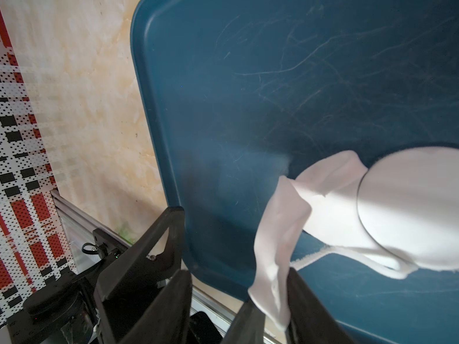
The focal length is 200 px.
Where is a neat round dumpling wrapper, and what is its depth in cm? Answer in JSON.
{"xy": [434, 207], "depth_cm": 10.5}
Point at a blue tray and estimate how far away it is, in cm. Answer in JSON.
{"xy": [253, 91], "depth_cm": 14.2}
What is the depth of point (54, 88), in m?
0.314
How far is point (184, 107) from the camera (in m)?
0.181
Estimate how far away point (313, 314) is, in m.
0.069
